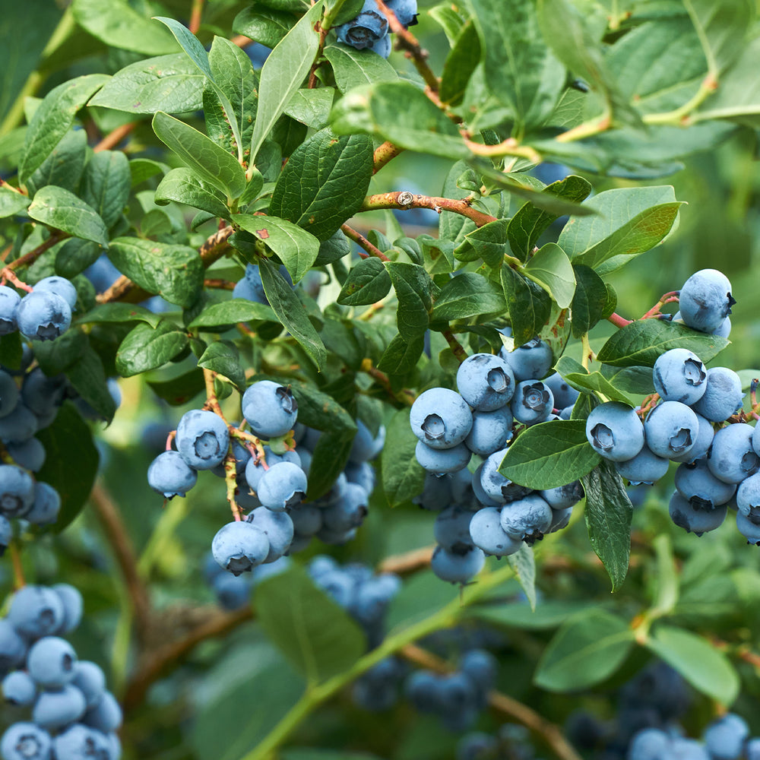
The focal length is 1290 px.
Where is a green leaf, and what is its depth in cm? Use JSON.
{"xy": [608, 519], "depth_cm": 32.0}
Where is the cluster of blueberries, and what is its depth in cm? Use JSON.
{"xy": [487, 438], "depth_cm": 32.4}
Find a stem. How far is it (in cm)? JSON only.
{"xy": [425, 202], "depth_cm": 32.8}
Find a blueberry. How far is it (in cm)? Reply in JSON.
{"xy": [705, 300], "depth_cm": 32.1}
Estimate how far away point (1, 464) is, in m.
0.390
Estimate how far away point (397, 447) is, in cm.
35.7
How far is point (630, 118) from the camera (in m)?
0.267
